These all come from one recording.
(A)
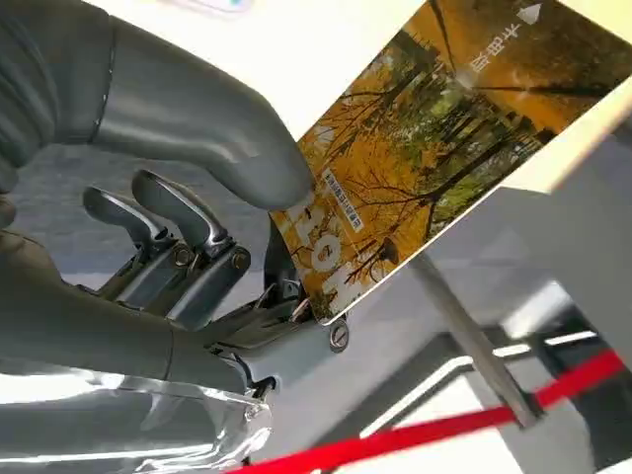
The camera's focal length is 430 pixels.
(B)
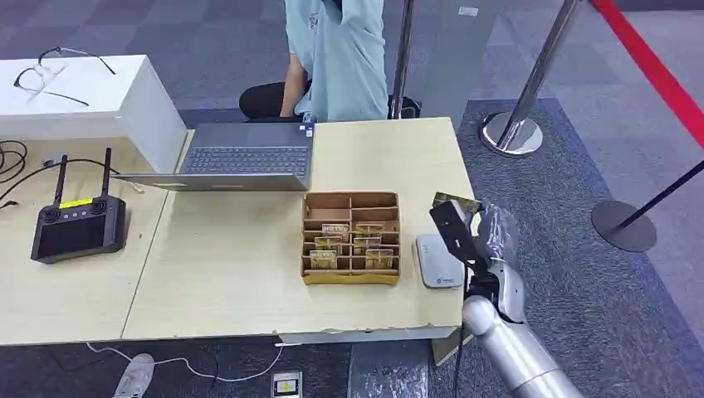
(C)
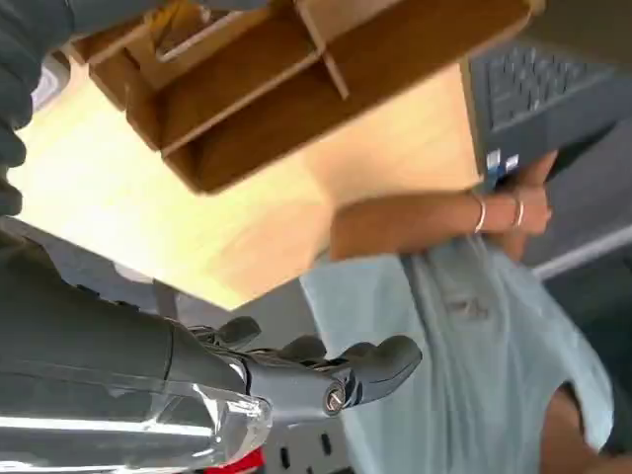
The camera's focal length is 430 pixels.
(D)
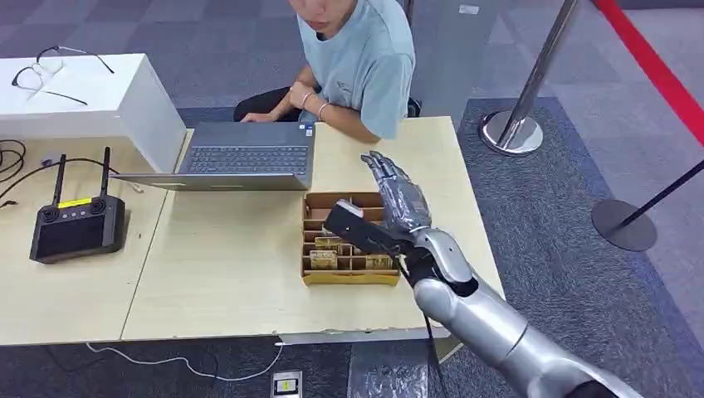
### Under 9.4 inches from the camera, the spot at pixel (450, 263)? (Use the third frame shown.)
Nope

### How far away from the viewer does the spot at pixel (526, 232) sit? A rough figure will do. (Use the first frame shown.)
About 38 inches

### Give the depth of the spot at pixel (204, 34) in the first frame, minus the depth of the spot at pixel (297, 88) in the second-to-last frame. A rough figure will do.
-2 inches

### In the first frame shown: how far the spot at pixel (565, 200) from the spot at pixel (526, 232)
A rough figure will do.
About 4 inches

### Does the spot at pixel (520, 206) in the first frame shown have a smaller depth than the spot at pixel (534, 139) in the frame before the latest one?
Nope

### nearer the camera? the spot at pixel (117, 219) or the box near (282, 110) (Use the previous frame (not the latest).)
The box near (282, 110)

